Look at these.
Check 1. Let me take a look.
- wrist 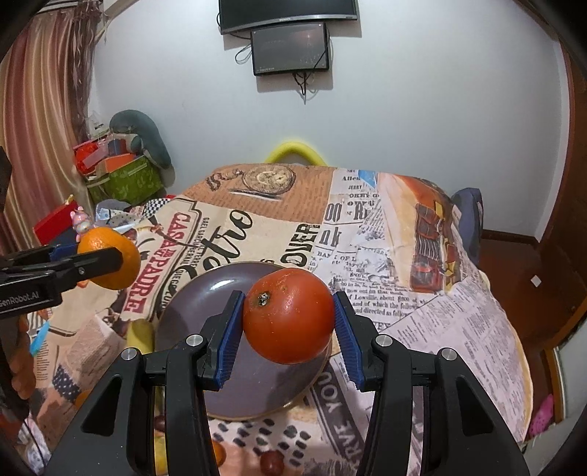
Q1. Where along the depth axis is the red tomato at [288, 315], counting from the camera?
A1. around 9.3 centimeters

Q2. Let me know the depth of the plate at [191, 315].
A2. around 24.5 centimeters

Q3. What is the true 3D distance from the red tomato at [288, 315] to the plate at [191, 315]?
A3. around 19.8 centimeters

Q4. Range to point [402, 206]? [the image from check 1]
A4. around 38.8 centimeters

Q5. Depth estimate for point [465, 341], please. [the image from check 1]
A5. around 18.8 centimeters

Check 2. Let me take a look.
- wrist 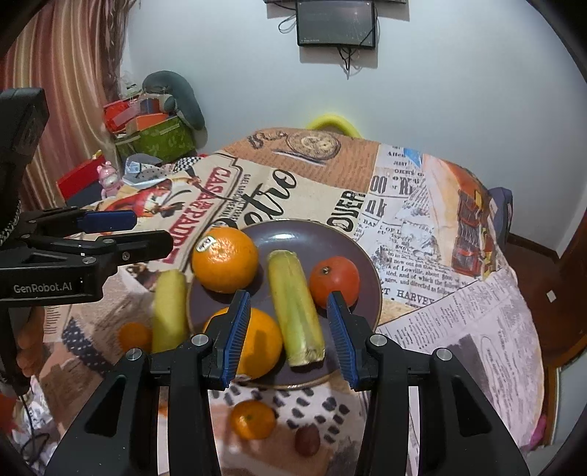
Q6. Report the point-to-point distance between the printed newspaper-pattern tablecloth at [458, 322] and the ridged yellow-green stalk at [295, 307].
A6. around 18.3 centimeters

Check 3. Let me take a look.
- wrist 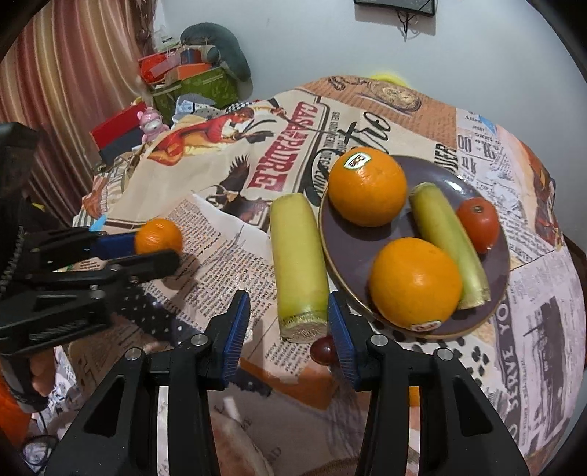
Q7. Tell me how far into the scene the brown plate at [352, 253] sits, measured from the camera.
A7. around 17.1 centimeters

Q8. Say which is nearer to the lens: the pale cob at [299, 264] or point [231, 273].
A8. the pale cob at [299, 264]

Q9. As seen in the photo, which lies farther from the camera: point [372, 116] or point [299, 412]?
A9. point [372, 116]

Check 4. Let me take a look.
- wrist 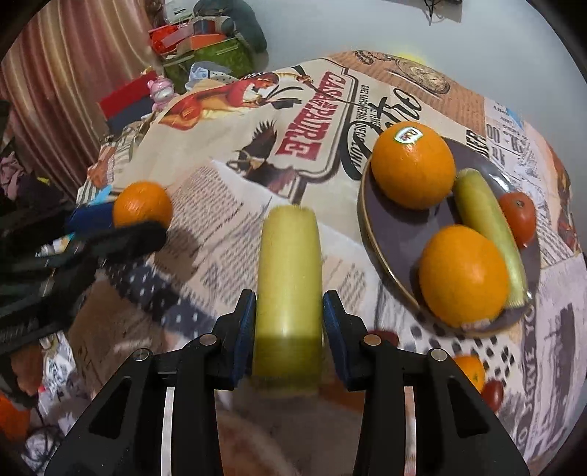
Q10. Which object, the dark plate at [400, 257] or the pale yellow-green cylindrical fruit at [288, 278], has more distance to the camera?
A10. the dark plate

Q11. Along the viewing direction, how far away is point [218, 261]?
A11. around 14.9 centimeters

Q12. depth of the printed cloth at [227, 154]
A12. around 20.7 centimeters

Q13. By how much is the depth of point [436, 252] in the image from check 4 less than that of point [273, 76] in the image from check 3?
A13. 104.4 centimeters

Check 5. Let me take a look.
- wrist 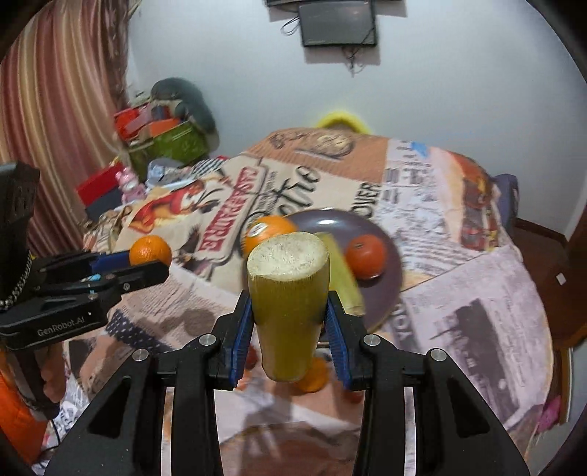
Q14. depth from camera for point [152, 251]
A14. around 14.9 centimeters

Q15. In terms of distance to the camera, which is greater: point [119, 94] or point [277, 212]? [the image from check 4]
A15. point [119, 94]

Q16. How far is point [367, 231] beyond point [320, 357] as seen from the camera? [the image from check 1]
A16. around 18.2 centimeters

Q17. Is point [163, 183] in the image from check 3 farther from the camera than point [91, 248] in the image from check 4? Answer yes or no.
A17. yes

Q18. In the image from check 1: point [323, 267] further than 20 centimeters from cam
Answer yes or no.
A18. yes

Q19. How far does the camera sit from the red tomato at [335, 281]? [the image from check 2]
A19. around 18.6 centimeters

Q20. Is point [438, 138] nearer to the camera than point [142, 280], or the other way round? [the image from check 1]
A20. point [142, 280]

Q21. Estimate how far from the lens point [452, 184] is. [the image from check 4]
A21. around 12.5 centimeters

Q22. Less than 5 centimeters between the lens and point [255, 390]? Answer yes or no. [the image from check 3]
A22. no

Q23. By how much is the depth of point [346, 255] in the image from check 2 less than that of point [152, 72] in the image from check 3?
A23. 68.4 centimeters

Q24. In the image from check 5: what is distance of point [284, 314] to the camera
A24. around 8.9 centimeters

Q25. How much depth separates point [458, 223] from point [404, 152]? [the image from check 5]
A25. around 16.7 centimeters

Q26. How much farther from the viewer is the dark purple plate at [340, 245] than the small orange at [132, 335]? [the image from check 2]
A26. around 8.3 centimeters

